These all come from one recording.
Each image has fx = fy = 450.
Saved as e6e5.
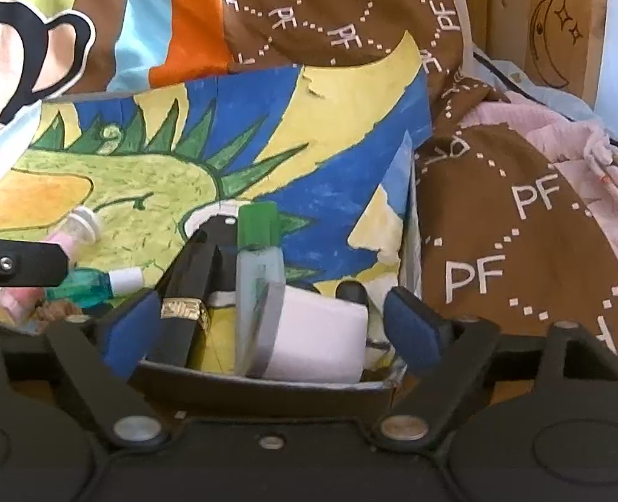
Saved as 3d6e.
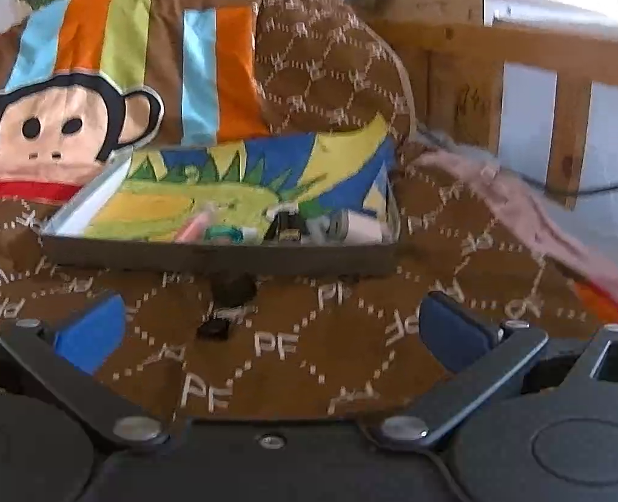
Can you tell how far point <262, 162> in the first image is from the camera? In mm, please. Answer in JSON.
{"value_mm": 340}

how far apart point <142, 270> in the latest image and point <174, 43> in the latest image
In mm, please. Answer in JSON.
{"value_mm": 644}

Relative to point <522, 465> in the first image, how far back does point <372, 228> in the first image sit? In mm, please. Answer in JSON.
{"value_mm": 222}

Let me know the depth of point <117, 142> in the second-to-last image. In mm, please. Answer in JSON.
{"value_mm": 398}

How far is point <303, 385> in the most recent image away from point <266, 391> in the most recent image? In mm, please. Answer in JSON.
{"value_mm": 28}

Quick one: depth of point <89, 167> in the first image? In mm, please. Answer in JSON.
{"value_mm": 384}

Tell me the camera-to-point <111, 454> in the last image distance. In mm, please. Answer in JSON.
{"value_mm": 57}

